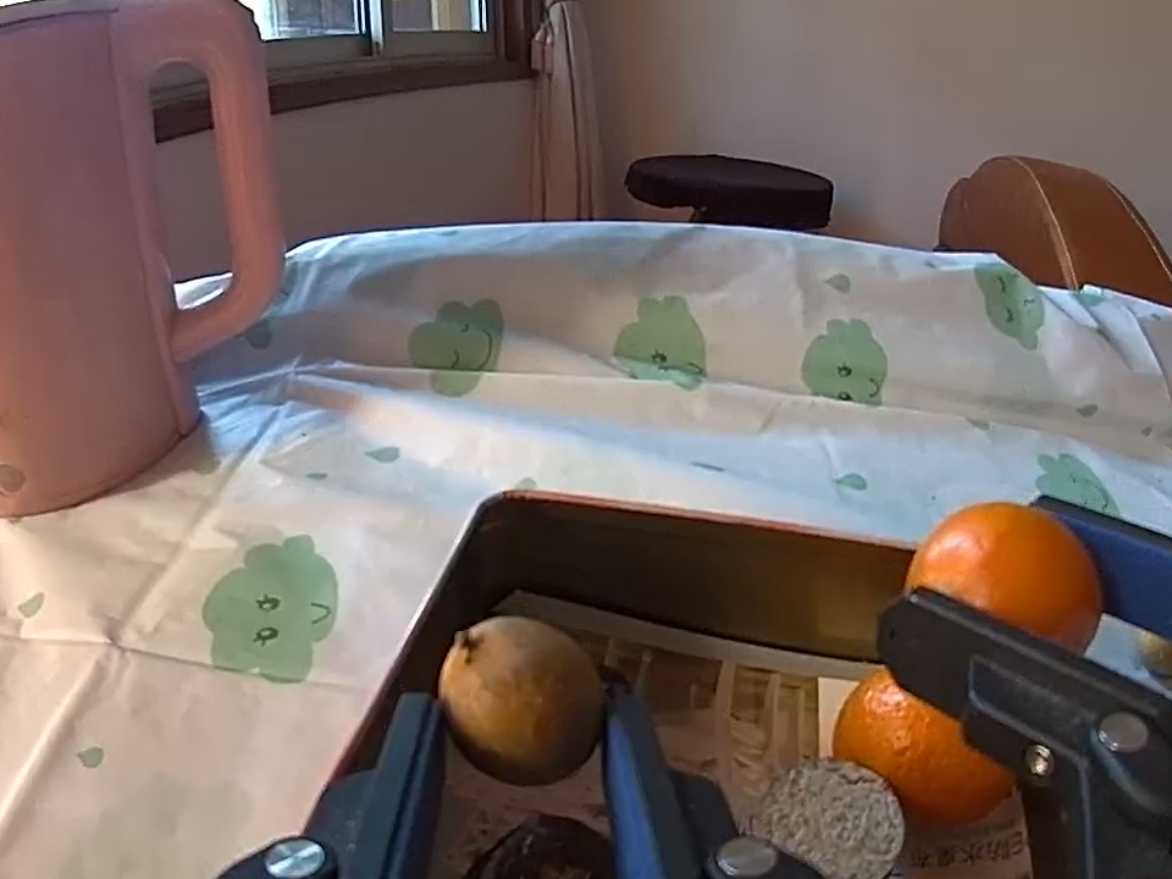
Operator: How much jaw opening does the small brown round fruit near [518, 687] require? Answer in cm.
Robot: Looks like 2.5 centimetres.
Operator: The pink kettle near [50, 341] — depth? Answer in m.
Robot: It's roughly 0.250 metres from the lens.
